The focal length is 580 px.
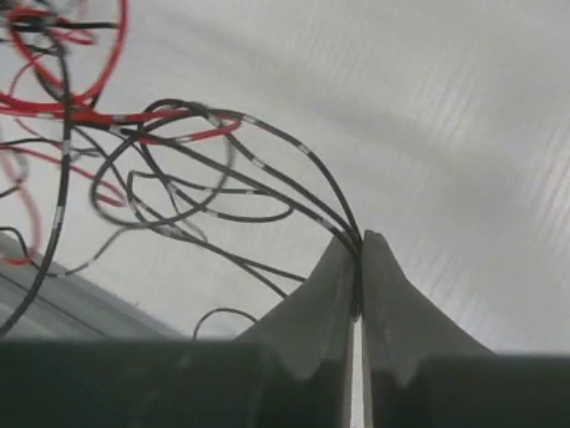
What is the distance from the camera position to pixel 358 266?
0.388ft

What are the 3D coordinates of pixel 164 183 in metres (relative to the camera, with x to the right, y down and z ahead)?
(-0.061, -0.017, 0.311)

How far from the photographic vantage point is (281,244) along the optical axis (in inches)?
11.57

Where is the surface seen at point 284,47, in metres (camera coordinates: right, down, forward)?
(0.000, -0.082, 0.280)

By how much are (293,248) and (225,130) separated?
0.226 ft

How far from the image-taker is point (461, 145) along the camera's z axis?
0.258 meters

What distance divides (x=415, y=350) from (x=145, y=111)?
0.261 meters

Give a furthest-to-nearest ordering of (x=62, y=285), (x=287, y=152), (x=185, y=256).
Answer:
(x=62, y=285), (x=185, y=256), (x=287, y=152)

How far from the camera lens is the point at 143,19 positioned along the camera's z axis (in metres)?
0.303

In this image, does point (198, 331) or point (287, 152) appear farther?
point (198, 331)

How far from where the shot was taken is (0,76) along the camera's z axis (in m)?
0.333

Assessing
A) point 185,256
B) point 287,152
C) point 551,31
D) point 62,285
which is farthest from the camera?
point 62,285

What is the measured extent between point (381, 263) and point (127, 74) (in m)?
0.234

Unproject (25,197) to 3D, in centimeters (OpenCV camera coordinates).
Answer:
(-14.3, -1.0, 34.2)

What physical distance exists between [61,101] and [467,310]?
0.235m

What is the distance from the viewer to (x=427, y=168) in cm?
26.4

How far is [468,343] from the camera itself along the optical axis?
0.080 m

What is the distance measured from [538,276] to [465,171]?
2.31 inches

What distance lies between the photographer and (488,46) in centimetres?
24.8

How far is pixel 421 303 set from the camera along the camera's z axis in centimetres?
9.6

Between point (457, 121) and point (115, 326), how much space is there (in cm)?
21.5

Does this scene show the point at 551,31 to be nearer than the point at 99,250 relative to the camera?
Yes

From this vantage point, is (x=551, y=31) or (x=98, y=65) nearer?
(x=551, y=31)
